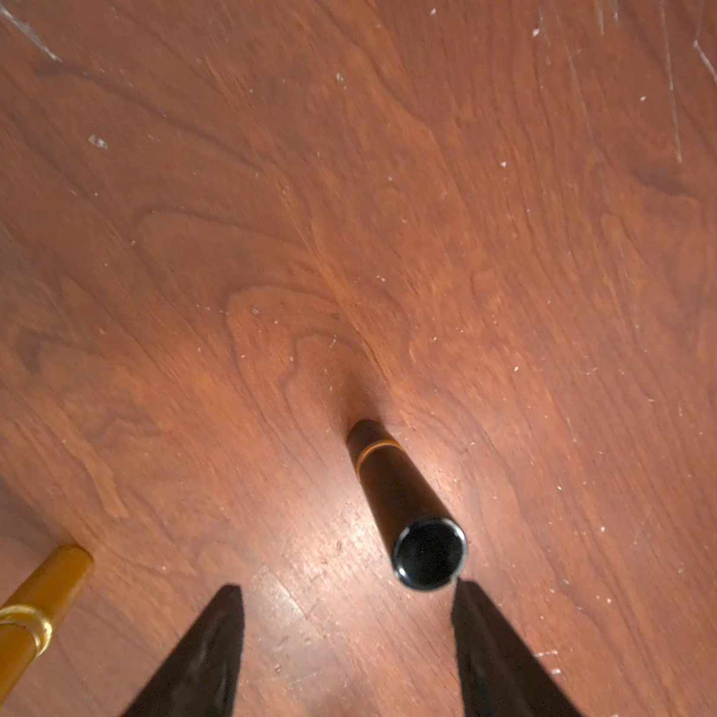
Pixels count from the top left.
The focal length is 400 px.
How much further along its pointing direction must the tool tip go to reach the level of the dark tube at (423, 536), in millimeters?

The dark tube at (423, 536): 11 mm.

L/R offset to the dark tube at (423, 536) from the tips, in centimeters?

It's 1.8 cm right.

